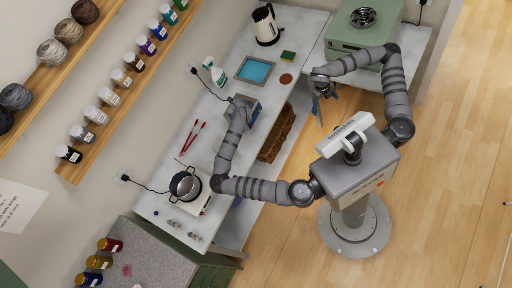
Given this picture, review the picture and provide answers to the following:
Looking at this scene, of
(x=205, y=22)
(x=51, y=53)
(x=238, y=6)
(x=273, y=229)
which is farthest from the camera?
(x=273, y=229)

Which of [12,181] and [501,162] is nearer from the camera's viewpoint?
[12,181]

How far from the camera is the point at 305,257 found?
2287 millimetres

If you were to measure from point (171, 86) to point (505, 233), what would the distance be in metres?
2.404

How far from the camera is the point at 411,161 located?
2359 millimetres

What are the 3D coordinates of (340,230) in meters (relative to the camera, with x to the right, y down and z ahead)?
(0.614, 0.628, 2.166)

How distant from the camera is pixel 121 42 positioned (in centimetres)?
146.0

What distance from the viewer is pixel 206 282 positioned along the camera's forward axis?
1.855 m

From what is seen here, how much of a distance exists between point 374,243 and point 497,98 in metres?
1.533

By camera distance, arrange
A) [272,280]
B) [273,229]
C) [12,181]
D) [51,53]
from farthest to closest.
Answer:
[273,229], [272,280], [12,181], [51,53]

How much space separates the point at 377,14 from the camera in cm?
169.5

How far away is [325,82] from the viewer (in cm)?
128.4

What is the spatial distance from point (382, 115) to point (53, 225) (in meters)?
2.457

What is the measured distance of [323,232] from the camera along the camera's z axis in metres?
2.281

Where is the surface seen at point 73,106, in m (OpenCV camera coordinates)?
(-0.834, -0.171, 1.363)

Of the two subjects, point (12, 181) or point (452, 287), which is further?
point (452, 287)

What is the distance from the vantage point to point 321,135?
2661 mm

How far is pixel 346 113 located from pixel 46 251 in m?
2.353

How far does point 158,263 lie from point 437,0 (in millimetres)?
2117

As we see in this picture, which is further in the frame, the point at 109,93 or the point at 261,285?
the point at 261,285

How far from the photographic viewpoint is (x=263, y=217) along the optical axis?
250.4 cm

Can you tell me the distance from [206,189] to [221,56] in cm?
100.7

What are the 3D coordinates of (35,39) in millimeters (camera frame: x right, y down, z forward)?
(-850, -403, 1149)
